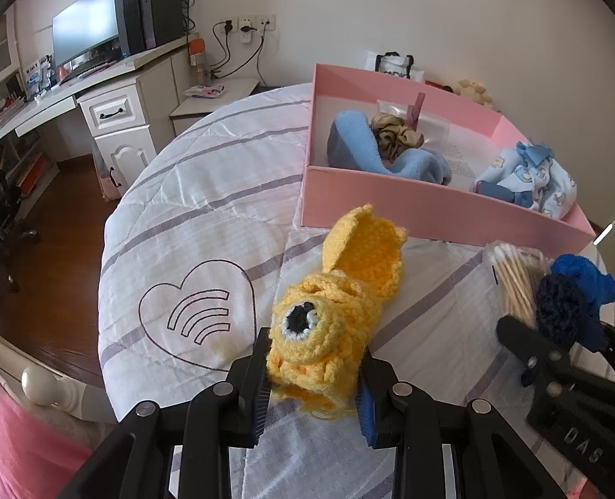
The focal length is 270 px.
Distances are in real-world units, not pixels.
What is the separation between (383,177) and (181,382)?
164 mm

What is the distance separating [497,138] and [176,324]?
469 mm

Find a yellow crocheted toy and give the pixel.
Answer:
[330, 314]

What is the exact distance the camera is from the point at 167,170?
0.22 m

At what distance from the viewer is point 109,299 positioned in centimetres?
14.5

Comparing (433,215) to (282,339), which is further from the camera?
(433,215)

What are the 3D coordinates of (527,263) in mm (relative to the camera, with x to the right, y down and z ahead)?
(161, 6, 150)

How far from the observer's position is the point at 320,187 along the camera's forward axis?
16.5 centimetres

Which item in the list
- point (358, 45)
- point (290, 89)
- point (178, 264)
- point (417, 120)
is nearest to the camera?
point (178, 264)

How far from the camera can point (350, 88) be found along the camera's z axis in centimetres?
32.3

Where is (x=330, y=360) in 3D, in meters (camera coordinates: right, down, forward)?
(0.007, 0.034, 0.079)

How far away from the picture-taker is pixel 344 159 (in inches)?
7.73

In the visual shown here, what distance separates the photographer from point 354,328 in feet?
0.30

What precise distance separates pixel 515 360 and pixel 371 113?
31.7cm

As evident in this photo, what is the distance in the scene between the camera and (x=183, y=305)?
0.471 feet

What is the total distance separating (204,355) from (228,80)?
4.600ft

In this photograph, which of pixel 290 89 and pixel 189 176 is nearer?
pixel 189 176

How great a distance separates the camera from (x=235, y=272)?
15.9 cm
